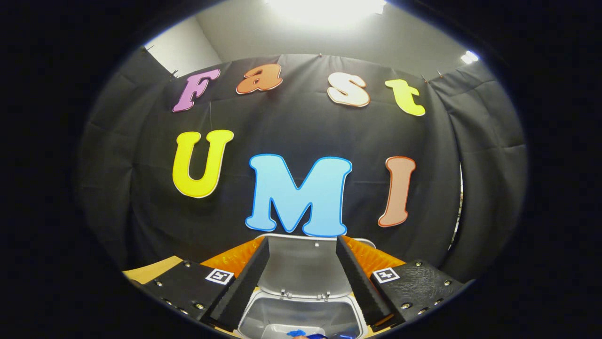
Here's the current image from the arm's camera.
The spot at pixel (302, 102) — depth?
Answer:
51.0 cm
Say whether the spot at pixel (413, 179) is located less than 100 cm from the camera that shot this. (Y/N)
Answer:
Y
How far apart are the spot at pixel (214, 73) and the spot at pixel (413, 112) in real space, point to point?
Answer:
102.7 cm
Please compute the straight-line distance between the spot at pixel (413, 179) and the spot at pixel (308, 183).
Answer:
42.2 cm
Find the distance between the spot at pixel (317, 231) and the spot at pixel (302, 102).
Answer:
52.3 cm
distance from camera to the spot at pixel (308, 183)?
Answer:
46.5 cm
what is distance of the spot at pixel (242, 146) to the camera
Answer:
48.9 cm
What's the distance to the spot at pixel (214, 73) from the camera position?
Answer:
53.0 cm
